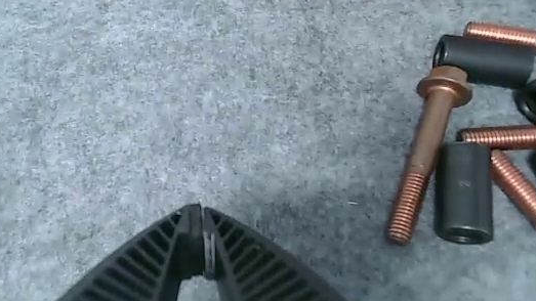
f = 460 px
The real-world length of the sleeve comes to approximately 4cm.
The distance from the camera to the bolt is 18cm.
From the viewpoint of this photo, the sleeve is 16cm away.
